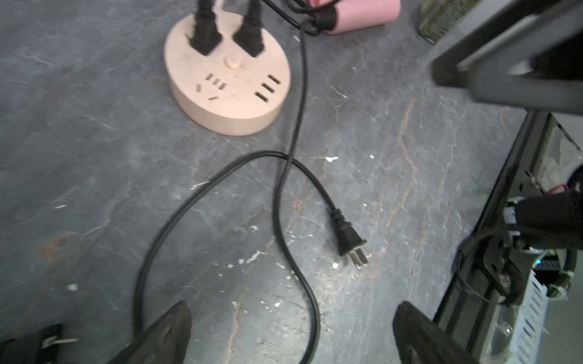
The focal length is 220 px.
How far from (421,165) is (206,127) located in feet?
0.85

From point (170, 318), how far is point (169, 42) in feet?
0.65

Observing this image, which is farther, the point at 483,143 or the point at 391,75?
the point at 483,143

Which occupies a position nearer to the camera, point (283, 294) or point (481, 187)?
point (283, 294)

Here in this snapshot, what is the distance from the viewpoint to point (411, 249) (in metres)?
0.24

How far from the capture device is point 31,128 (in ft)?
0.54

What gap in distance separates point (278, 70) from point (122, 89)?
13.8cm

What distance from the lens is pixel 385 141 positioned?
27.7 cm

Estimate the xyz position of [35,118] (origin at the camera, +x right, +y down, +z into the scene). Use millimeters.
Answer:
(-189, -44, 166)

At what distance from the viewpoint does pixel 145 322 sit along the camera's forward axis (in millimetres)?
154

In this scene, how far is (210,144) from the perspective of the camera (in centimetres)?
20.4

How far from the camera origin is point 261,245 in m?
0.19

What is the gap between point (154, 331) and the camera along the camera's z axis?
7.4cm

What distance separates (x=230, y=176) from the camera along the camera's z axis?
20.2 cm

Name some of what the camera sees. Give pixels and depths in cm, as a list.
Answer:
- round beige hub (226, 79): 19.5 cm

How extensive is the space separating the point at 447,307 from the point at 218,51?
0.33m

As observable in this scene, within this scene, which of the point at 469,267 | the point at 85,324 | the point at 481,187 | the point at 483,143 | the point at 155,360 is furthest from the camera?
the point at 483,143

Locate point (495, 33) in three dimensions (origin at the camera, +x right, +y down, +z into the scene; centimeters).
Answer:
(12.1, -8.3, 13.1)
